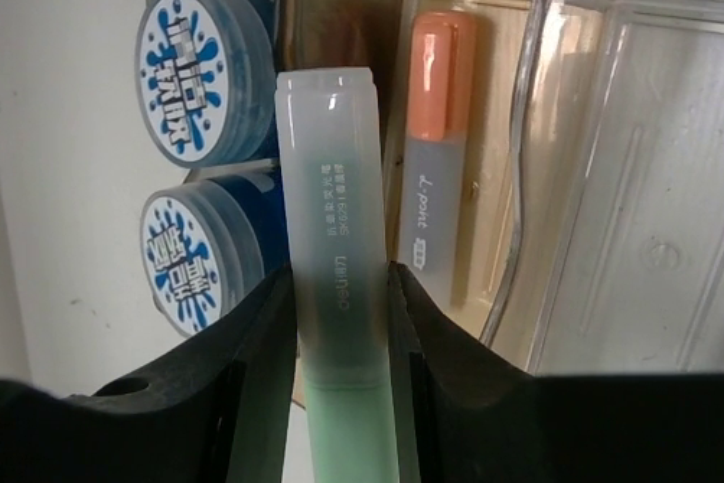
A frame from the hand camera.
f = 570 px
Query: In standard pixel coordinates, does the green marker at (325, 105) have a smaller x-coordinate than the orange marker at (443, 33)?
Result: Yes.
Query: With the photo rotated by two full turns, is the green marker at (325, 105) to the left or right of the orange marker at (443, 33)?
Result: Left.
